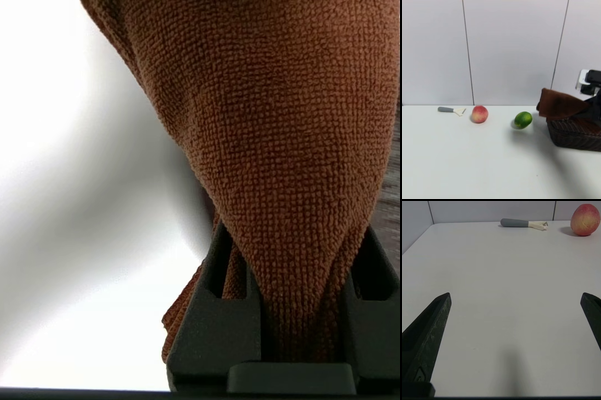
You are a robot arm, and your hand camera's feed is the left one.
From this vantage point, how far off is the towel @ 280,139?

It's about 0.081 metres away.

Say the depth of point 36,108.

0.283 metres.

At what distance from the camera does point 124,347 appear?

Point 124,347 sits about 0.294 metres away.

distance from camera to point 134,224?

0.302 metres, roughly.

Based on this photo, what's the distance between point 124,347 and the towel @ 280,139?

Best guess: 0.261 metres.

